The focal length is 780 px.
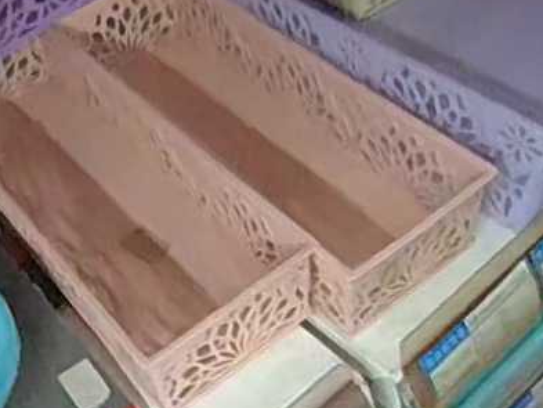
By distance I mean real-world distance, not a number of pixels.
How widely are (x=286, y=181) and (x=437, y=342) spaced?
0.400 feet

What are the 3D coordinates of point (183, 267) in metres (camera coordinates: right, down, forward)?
(-0.044, 0.032, 0.384)

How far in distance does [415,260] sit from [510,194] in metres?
0.06

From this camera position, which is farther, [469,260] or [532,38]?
[532,38]

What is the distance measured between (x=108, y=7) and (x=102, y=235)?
152 millimetres

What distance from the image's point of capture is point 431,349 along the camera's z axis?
35.0 centimetres

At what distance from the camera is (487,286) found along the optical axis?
1.208 feet

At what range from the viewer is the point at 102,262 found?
0.39 m

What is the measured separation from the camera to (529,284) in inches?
15.09

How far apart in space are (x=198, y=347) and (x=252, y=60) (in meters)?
0.20

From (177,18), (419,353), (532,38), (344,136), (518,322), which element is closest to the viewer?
(419,353)

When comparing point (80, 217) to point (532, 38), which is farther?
point (532, 38)

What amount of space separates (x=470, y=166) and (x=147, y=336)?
16.7 centimetres

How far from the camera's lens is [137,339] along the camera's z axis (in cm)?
35.9

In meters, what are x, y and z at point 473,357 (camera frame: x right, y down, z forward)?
(0.094, 0.072, 0.365)

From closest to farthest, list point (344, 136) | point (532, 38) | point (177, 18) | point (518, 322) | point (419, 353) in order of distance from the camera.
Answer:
point (419, 353) → point (518, 322) → point (344, 136) → point (177, 18) → point (532, 38)

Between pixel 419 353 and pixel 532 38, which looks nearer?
pixel 419 353

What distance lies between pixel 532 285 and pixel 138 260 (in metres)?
0.19

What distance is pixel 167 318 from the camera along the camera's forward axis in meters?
0.37

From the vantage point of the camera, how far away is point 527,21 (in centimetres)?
58.2

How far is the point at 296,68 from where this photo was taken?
42.9 centimetres

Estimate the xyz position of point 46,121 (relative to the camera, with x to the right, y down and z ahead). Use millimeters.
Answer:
(-135, -49, 465)

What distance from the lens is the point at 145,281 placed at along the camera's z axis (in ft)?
1.25
